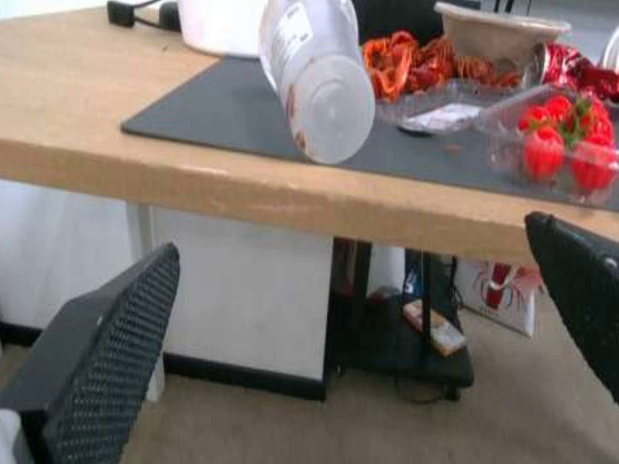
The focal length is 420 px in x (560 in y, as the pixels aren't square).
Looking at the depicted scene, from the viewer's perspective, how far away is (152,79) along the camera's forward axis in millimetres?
402

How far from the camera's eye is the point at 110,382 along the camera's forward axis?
8.6cm

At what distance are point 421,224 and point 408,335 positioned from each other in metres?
1.06

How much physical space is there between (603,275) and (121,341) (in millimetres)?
101

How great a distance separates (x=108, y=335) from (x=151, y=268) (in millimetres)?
19

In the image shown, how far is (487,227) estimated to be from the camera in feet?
0.76

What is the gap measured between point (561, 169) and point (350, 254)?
1032 mm

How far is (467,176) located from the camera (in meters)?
0.27

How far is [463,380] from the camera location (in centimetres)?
114.1

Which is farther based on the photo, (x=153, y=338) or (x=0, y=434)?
(x=153, y=338)

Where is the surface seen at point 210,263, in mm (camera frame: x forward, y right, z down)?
(1031, -236, 59)

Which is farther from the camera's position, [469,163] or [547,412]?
[547,412]

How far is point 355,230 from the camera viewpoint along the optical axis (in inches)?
9.58

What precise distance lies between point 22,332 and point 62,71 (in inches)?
39.43

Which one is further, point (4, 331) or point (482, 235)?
point (4, 331)

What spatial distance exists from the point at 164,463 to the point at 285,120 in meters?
0.84

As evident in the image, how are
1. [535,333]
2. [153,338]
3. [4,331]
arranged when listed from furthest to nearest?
[535,333], [4,331], [153,338]

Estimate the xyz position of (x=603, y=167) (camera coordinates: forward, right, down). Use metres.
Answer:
(0.247, 0.178, -0.029)

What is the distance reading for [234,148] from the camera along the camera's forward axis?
0.900 feet

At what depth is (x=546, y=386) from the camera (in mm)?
1258

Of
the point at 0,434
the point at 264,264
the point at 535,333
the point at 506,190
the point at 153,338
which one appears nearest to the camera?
the point at 0,434

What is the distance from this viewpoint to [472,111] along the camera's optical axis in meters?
0.39

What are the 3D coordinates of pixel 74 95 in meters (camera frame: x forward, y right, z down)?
(0.336, -0.188, -0.083)
